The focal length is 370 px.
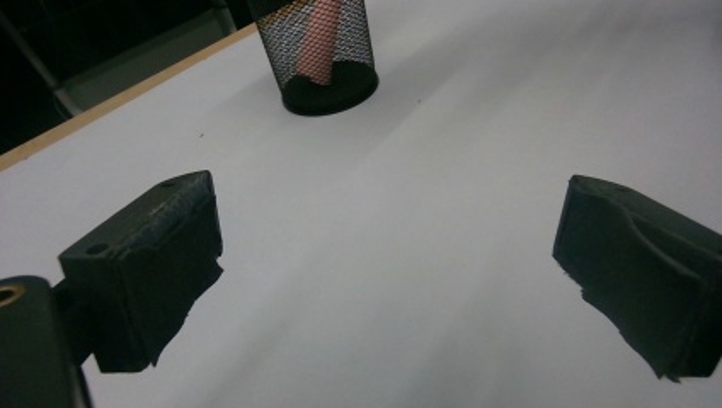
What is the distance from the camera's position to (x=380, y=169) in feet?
0.755

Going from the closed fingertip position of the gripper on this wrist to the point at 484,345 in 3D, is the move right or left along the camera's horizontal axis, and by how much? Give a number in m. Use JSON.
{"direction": "right", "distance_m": 0.038}

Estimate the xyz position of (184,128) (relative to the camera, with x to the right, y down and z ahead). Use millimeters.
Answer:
(-151, -65, 316)

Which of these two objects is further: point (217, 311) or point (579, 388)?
point (217, 311)

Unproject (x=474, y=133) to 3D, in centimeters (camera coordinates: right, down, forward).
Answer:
(7.3, -4.6, 23.9)

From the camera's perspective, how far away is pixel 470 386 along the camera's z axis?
0.439 feet

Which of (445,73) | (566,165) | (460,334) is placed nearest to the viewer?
(460,334)

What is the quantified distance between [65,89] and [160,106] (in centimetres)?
133.7

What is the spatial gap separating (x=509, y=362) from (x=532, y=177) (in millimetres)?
106

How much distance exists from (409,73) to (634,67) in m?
0.163

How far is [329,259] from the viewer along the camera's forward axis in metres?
0.188

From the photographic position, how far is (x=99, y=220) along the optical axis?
246 mm

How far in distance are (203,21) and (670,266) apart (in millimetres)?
2007

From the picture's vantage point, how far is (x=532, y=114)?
0.797 feet

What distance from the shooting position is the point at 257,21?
10.12 inches

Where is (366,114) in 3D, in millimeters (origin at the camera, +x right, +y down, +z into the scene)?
(4, -67, 279)

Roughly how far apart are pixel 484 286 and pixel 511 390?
0.142ft

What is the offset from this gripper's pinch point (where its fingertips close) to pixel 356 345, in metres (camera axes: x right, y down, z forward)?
(-0.012, 0.057, 0.042)

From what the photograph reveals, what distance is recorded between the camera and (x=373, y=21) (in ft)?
1.370

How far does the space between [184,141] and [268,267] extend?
0.168 metres

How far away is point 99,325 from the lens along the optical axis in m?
0.065

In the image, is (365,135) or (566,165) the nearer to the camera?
(566,165)

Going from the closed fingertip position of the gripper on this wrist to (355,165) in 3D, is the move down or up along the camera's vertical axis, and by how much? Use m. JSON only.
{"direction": "up", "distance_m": 0.027}

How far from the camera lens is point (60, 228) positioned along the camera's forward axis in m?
0.246

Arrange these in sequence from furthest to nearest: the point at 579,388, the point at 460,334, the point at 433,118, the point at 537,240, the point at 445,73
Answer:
the point at 445,73
the point at 433,118
the point at 537,240
the point at 460,334
the point at 579,388

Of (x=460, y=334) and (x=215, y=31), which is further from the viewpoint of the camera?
(x=215, y=31)

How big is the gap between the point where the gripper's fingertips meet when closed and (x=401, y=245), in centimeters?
7.7
